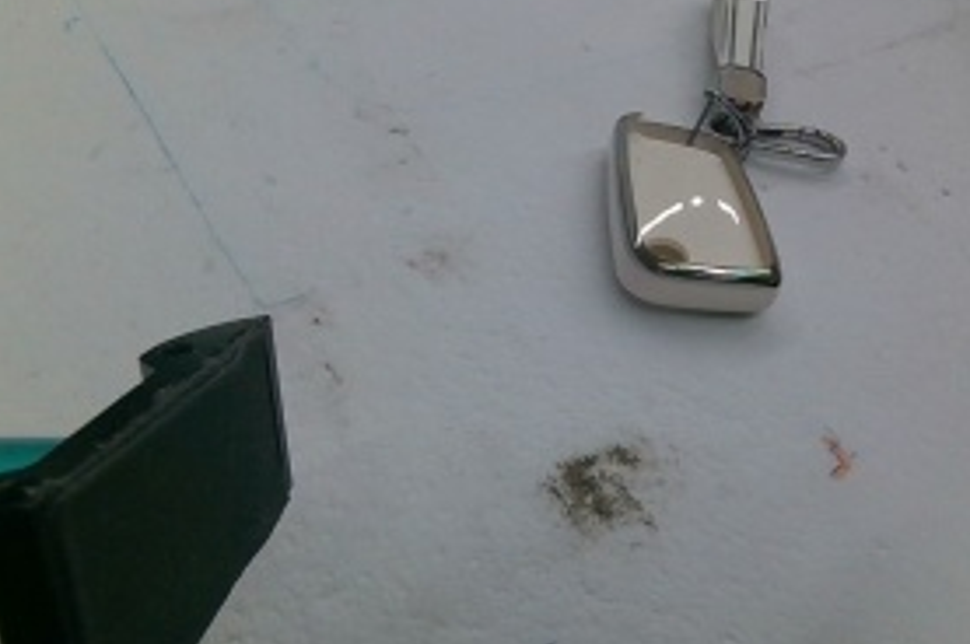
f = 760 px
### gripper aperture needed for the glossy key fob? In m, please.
Approximately 0.041 m.

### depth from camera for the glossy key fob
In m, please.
Close to 0.191 m.

